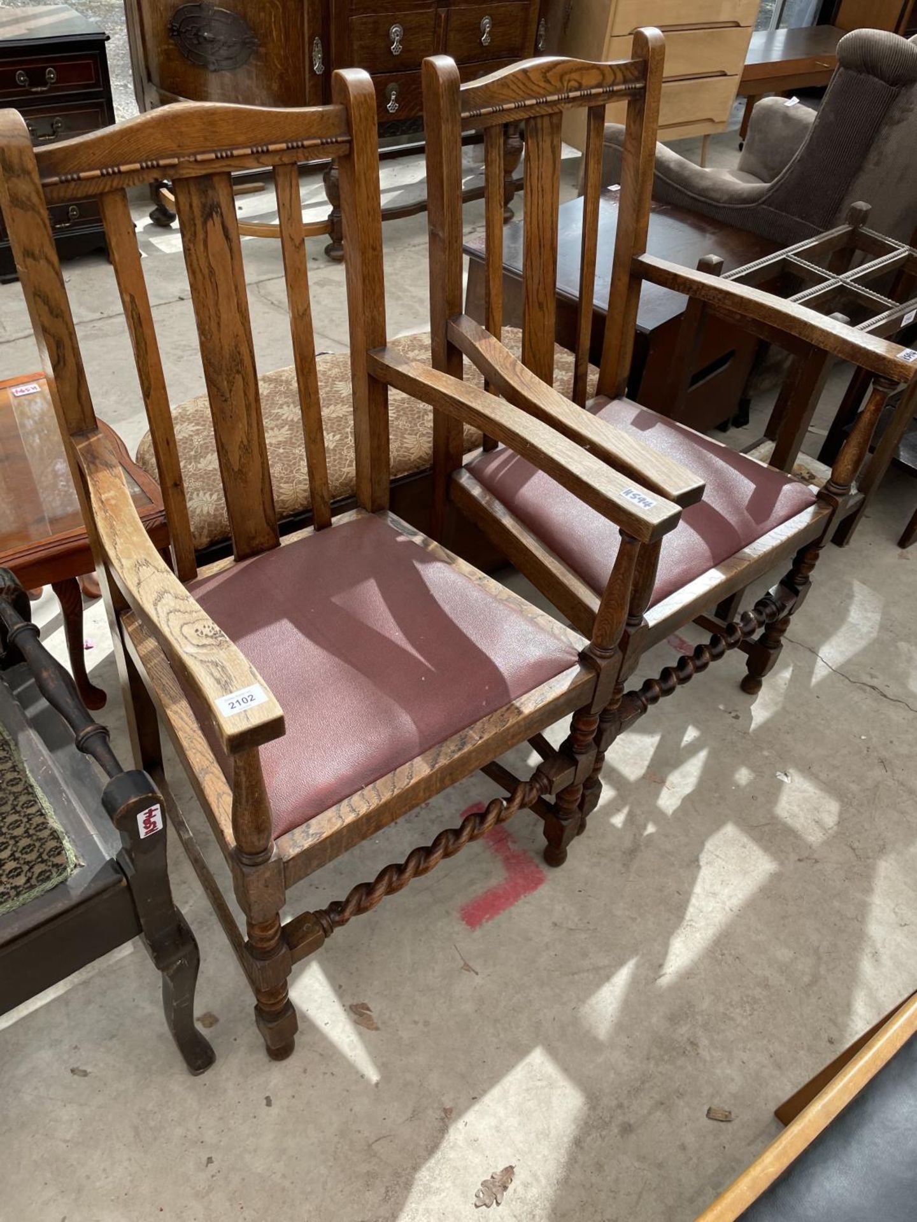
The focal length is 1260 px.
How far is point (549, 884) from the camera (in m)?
1.86
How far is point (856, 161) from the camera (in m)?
2.49
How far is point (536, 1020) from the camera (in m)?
1.70
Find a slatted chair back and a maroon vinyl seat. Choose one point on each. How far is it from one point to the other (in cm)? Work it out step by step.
Slatted chair back: pixel (540, 205), depth ≈ 174.3 cm
Maroon vinyl seat: pixel (368, 655), depth ≈ 151.8 cm
Difference in the image plane ≈ 65.3 cm
Depth difference = 174.3 − 151.8 = 22.5 cm
Distance = √(difference in the image plane² + depth difference²) = √(65.3² + 22.5²) = 69.1 cm
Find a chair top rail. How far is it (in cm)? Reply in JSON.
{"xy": [190, 146], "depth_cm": 141.5}
